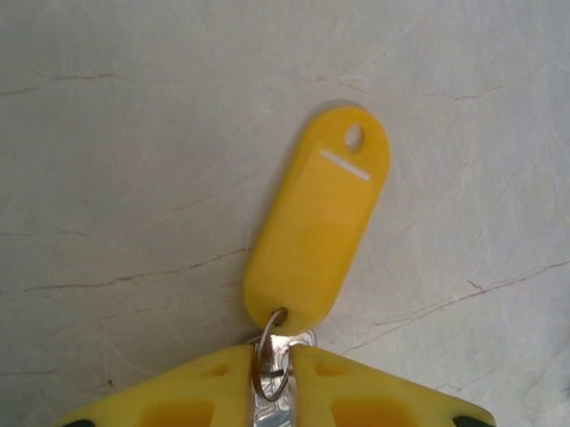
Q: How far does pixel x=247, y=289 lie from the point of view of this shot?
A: It's about 9.2 cm away.
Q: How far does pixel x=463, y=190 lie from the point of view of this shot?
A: It's about 11.9 cm away.
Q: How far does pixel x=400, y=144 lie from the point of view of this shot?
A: It's about 10.5 cm away.
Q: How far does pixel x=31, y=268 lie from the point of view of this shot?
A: It's about 7.4 cm away.
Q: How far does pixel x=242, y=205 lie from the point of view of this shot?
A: It's about 9.0 cm away.
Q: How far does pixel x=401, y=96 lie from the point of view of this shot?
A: It's about 10.2 cm away.
